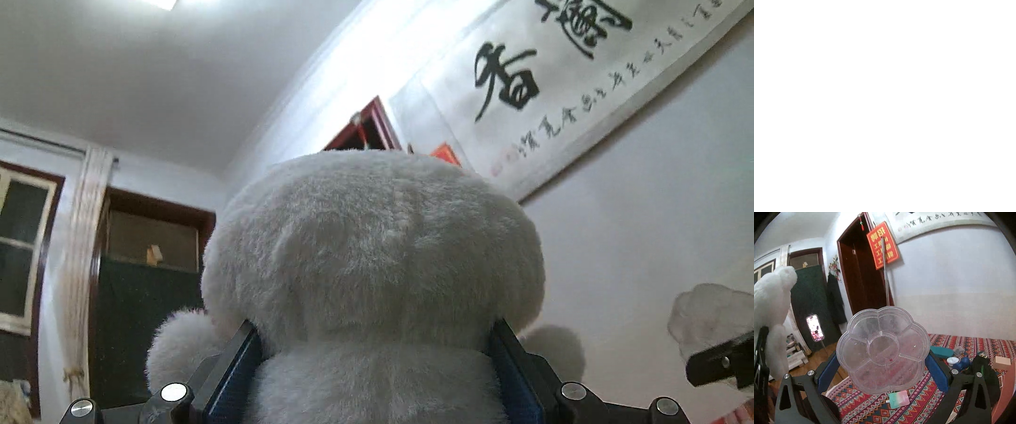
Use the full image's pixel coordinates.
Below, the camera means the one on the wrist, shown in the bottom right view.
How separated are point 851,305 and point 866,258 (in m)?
0.83

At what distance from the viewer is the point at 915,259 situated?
675mm

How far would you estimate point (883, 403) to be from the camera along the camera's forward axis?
0.963 ft

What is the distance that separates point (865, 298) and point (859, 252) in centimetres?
86.2

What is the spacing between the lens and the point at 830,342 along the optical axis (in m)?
2.16

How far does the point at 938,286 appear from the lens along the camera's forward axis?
0.64 meters

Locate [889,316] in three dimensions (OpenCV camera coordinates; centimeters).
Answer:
(0.6, -0.5, 10.1)

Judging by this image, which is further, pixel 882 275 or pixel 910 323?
pixel 882 275

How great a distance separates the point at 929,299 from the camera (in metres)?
0.73

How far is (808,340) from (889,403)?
2261 millimetres

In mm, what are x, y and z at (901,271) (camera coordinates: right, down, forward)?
(169, -450, 806)

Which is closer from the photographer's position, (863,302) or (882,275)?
(882,275)

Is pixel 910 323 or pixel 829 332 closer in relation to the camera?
pixel 910 323

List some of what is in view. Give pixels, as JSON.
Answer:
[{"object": "clear tray", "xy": [882, 351]}]

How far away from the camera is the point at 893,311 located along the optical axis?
3.99 inches

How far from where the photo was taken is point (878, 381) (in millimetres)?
92

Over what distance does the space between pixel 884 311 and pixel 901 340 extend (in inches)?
1.37

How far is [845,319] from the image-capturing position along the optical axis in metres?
2.04
